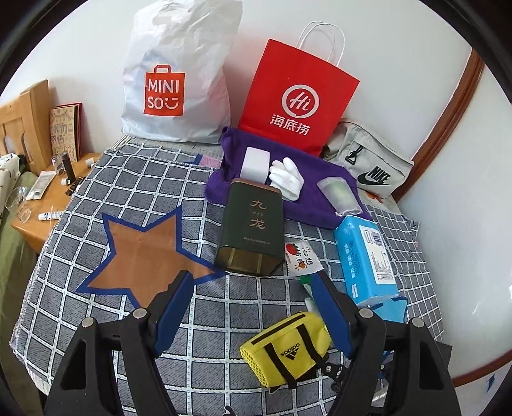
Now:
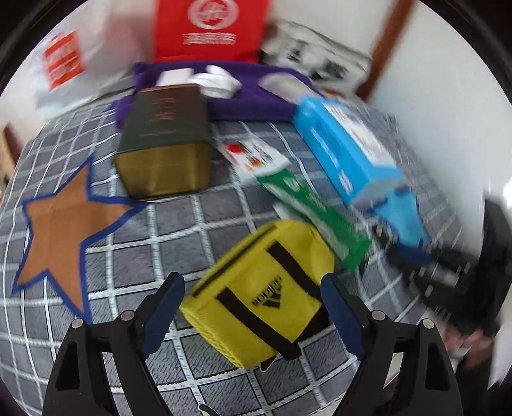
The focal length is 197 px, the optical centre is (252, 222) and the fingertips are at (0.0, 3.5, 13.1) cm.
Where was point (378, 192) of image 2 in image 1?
[375, 301]
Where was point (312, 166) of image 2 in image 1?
[337, 273]
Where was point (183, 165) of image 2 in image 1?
[255, 255]
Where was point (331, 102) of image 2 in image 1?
[366, 220]
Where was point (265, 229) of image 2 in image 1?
[298, 315]
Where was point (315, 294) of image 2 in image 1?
[314, 358]
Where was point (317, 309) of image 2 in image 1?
[312, 365]
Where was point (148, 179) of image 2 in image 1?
[230, 255]
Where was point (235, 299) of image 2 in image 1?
[272, 349]
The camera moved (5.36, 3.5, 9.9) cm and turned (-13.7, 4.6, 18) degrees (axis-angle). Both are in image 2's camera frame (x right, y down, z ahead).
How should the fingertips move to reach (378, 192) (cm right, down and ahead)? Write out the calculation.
In image 1: (375, 301)
Lens distortion: too large to triangulate
Depth by eye: about 19.9 cm
Right of the camera: about 14.9 cm
Down from the camera: about -3.6 cm
From the fingertips = (right, down, depth) - fingertips = (14.9, -3.6, 19.9) - (0.0, 3.5, 13.1) = (14.9, -7.1, 6.8) cm
Between the fingers? no
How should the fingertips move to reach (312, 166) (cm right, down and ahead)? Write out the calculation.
In image 1: (337, 273)
Lens distortion: too large to triangulate
Depth by eye: about 23.3 cm
Right of the camera: about 7.5 cm
Down from the camera: about -7.0 cm
From the fingertips = (right, down, depth) - fingertips = (7.5, -7.0, 23.3) - (0.0, 3.5, 13.1) = (7.5, -10.5, 10.2) cm
Between the fingers? no
